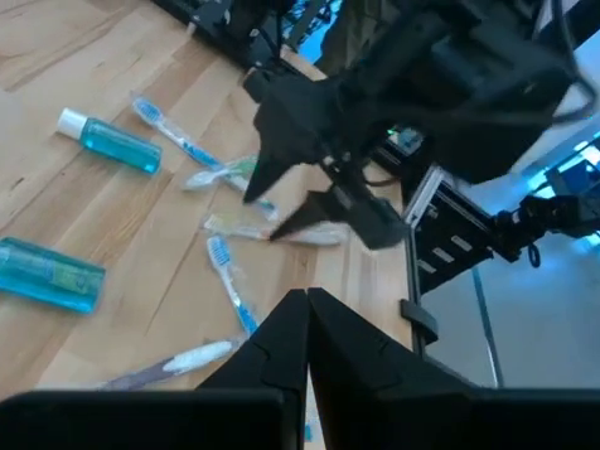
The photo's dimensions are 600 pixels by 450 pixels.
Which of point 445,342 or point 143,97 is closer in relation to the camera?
point 143,97

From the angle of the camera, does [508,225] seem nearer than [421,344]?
No

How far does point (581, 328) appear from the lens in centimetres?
320.8

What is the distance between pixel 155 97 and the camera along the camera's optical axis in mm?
455

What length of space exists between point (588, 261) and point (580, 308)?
1.10m

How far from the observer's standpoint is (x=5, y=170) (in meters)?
0.29

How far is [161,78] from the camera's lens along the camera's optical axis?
482mm

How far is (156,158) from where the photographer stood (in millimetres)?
372

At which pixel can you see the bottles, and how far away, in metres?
(43,271), 0.250 metres

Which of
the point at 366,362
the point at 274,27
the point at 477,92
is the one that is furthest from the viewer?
the point at 274,27

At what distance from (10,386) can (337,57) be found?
2211mm

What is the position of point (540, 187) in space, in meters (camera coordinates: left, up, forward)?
(-2.427, 0.382, 4.288)

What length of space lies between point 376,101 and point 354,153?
3.9 cm

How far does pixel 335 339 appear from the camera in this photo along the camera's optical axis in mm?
76

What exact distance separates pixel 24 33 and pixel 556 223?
80.6cm

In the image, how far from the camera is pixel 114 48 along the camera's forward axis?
461 millimetres

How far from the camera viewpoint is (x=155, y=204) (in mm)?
364

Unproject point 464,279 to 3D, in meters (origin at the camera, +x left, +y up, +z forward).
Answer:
(-1.022, -0.339, 2.611)
